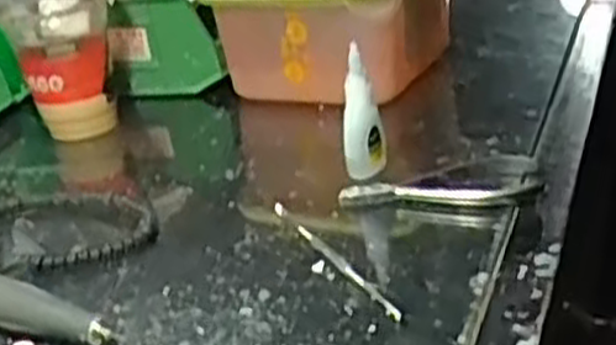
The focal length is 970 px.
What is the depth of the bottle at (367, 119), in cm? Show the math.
Edges: (353, 40), (360, 181)
Physical span ≈ 9.3 cm
Span in pixels = sqrt((360 - 353)^2 + (181 - 40)^2) = 141 px
Depth = focal length * physical span / span in pixels = 970 * 9.3 / 141 = 64.0 cm
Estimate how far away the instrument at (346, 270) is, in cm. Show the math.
Edges: (274, 205), (402, 320)
Physical span ≈ 9.9 cm
Span in pixels = sqrt((402 - 274)^2 + (320 - 205)^2) = 172 px
Depth = focal length * physical span / span in pixels = 970 * 9.9 / 172 = 55.8 cm
